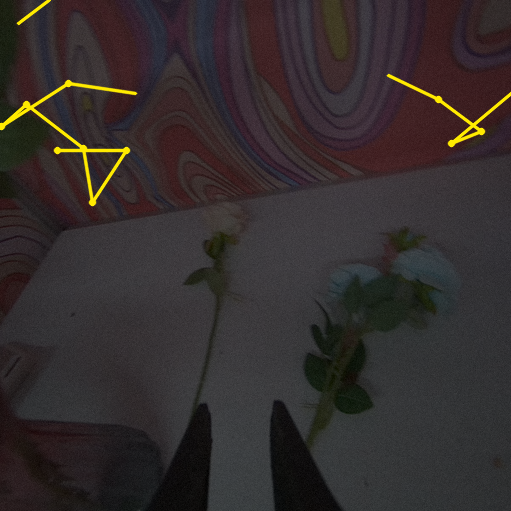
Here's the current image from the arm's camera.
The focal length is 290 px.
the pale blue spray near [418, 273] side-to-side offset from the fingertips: right: 19.7 cm
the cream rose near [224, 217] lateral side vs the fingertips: left
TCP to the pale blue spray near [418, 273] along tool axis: 19.6 cm
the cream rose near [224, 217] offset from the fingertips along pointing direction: 39.5 cm
